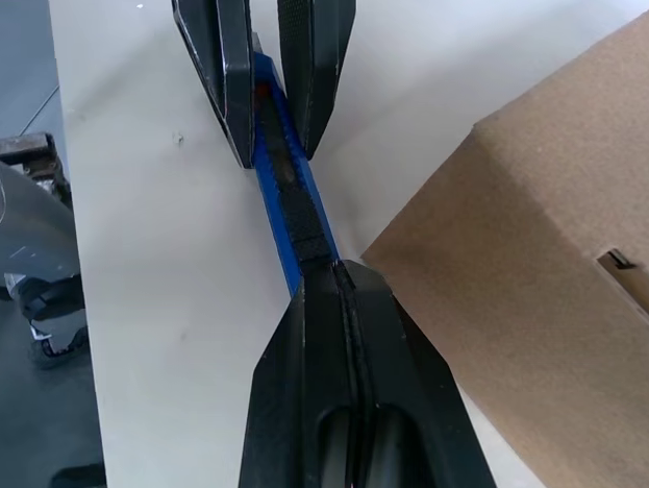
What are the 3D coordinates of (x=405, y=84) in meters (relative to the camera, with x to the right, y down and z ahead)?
(0.030, -0.060, 0.154)

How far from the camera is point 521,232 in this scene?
0.062 meters

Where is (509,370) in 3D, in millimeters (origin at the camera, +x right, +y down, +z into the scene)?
(38, 26, 84)

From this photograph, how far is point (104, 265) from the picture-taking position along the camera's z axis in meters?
0.122

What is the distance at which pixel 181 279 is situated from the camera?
0.397 ft

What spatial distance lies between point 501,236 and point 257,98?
3.31 inches

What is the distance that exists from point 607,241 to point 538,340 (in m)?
0.023

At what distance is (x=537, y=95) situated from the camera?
64 millimetres

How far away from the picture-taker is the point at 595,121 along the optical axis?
64 millimetres

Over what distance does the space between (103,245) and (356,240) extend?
0.078 metres

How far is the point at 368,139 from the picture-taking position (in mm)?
137

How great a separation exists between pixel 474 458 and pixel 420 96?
130 millimetres

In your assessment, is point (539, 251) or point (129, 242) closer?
point (539, 251)

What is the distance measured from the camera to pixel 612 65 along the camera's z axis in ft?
0.230

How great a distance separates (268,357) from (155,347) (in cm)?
6.2

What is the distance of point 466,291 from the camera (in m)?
0.080

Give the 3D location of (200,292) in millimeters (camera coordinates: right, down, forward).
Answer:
(-37, 14, 119)

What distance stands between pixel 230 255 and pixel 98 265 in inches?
1.60

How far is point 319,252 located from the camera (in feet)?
0.329

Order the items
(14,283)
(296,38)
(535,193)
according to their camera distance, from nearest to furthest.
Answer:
(535,193) → (296,38) → (14,283)

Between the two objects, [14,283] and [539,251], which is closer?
[539,251]

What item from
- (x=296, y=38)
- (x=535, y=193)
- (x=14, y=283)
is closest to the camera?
(x=535, y=193)

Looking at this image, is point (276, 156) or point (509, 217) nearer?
point (509, 217)
